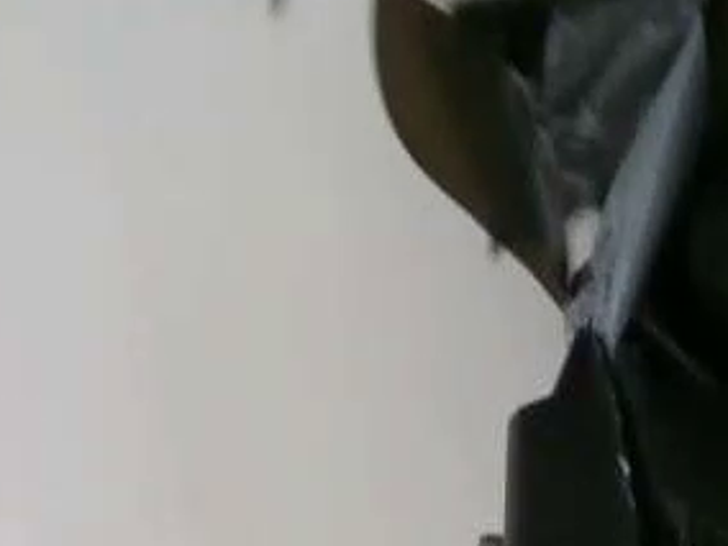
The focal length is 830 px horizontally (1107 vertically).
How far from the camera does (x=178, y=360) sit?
357mm

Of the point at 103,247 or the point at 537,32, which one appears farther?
the point at 103,247

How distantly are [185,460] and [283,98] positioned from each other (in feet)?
0.56

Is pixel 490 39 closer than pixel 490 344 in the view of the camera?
Yes

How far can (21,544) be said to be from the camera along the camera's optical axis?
548 millimetres

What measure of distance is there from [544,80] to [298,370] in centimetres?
18.3

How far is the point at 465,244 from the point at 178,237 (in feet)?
0.42

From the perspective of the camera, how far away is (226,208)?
30.0 cm

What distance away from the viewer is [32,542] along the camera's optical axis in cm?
53.4

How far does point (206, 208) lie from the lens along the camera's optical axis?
0.31m

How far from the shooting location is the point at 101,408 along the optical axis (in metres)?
0.41

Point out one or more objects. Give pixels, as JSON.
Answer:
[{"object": "garbage bag", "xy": [616, 101]}]

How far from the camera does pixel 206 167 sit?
0.979 feet

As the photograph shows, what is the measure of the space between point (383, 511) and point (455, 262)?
100mm

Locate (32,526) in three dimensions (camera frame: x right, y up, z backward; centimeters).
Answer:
(-19.1, -11.3, -52.4)

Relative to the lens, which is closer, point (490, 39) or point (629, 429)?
point (629, 429)

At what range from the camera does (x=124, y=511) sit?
0.45 meters

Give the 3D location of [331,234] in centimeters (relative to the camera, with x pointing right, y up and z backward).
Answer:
(-0.9, 0.9, -27.3)
